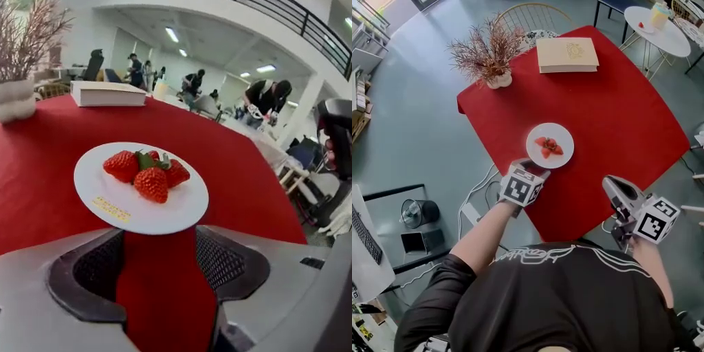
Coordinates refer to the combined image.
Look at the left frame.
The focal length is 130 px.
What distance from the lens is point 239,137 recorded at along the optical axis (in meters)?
0.485

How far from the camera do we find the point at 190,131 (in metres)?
0.347

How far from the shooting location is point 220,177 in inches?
8.99

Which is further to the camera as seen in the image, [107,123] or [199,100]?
[199,100]

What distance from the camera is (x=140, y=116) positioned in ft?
1.051

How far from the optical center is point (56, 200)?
96 mm

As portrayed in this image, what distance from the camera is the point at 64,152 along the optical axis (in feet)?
0.460

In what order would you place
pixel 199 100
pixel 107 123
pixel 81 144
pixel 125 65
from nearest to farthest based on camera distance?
pixel 81 144, pixel 107 123, pixel 199 100, pixel 125 65

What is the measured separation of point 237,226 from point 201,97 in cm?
228.9

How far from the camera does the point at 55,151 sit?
13.4 cm

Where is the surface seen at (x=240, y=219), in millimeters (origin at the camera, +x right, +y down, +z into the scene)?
(88, 59, 169)

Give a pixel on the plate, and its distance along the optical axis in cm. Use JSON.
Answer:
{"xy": [137, 207], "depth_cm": 12.5}

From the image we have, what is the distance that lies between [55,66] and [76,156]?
308.6 centimetres

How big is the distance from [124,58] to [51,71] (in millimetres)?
3201

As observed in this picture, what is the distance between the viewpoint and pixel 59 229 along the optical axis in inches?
3.23

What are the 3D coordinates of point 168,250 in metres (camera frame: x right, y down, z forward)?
(-0.006, 0.069, 0.114)

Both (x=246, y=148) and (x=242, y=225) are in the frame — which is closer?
(x=242, y=225)
